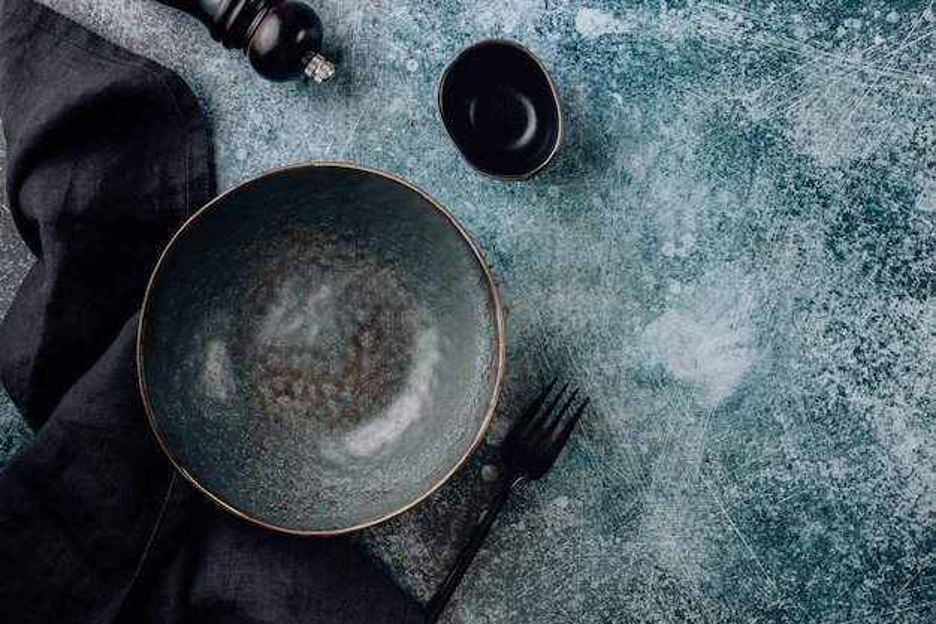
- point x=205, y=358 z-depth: 0.614 m.
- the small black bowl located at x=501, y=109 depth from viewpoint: 0.633 m.
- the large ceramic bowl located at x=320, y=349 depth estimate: 0.625 m.
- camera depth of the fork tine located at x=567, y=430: 0.616 m.
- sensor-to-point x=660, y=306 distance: 0.632 m.
